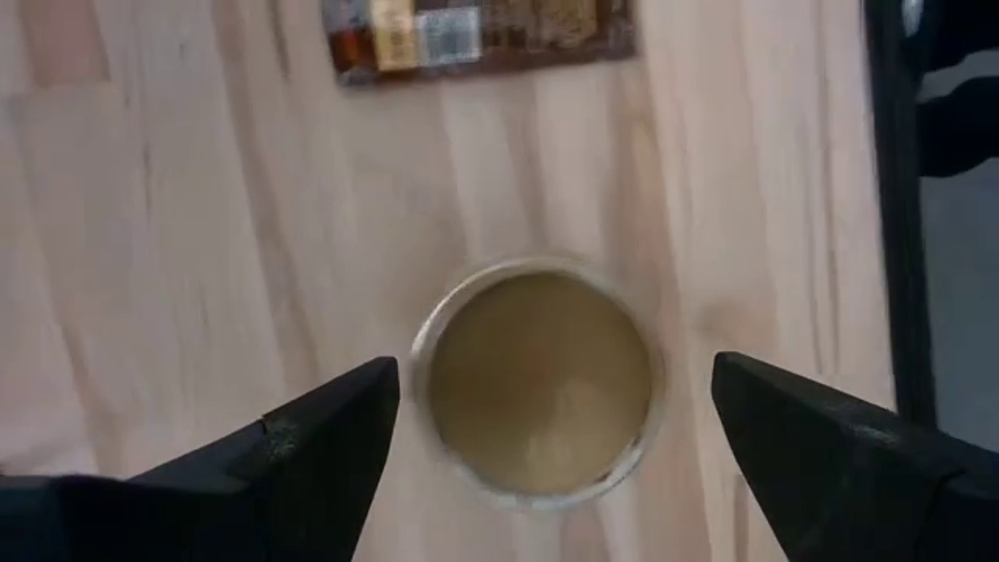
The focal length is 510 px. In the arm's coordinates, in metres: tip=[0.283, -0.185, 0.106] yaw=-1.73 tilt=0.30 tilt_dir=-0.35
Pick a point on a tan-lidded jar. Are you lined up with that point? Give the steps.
Tan-lidded jar: at (537, 383)
Going straight down, the gripper lands at: (547, 370)
Offset right in the picture ~ -0.003 m
Offset up in the picture ~ -0.002 m
Picture right, in the arm's axes = (cos(yaw), sin(yaw)) = (cos(-1.73), sin(-1.73)) = (-0.159, -0.987)
Picture up, in the arm's axes = (-sin(yaw), cos(yaw)) = (0.987, -0.159)
Move = offset right * picture right + offset up * picture up = -0.003 * (-0.159, -0.987) + (-0.002) * (0.987, -0.159) = (-0.001, 0.003) m
Target = tip + move = (0.283, -0.185) + (-0.001, 0.003) = (0.282, -0.182) m
Distance to move = sqrt((-0.001)**2 + 0.003**2) = 0.003 m
Lined up (within 0.02 m)? 0.003 < 0.02, so yes
